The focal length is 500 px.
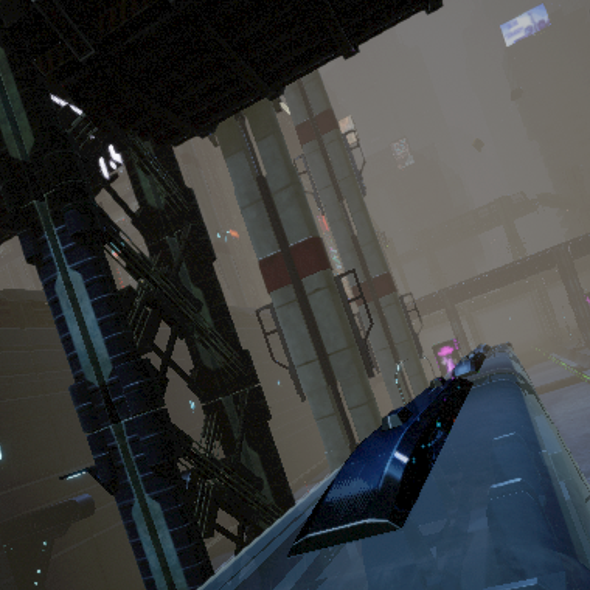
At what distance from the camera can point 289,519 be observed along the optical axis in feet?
26.5

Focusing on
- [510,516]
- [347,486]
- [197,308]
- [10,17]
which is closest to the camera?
[347,486]

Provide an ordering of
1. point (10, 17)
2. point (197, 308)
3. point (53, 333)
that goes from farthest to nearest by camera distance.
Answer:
point (53, 333) > point (197, 308) > point (10, 17)

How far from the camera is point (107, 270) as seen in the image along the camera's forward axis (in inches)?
265

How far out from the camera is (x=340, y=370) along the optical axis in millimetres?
15389

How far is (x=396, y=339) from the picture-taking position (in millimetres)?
25184

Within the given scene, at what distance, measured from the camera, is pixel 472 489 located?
25.9 ft

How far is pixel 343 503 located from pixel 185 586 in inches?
179

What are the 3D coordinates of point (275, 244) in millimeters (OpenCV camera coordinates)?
(-522, -1501, 16523)

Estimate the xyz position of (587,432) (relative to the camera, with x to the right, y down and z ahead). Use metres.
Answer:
(15.27, 7.11, 23.42)

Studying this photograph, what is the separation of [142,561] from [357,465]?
4603mm

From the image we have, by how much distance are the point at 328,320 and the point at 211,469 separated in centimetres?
929

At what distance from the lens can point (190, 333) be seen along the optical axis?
25.4 ft

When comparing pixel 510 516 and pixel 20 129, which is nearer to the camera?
pixel 510 516

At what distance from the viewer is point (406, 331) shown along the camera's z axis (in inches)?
985

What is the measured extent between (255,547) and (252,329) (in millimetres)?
31115

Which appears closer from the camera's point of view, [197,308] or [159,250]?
[197,308]

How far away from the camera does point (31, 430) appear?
65.9 ft

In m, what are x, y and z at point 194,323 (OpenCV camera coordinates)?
(-1.52, 0.50, 8.07)

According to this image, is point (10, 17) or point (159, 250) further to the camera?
point (159, 250)

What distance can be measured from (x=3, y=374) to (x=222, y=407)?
1504cm

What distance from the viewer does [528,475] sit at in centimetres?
542

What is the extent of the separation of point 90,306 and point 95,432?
1574 millimetres
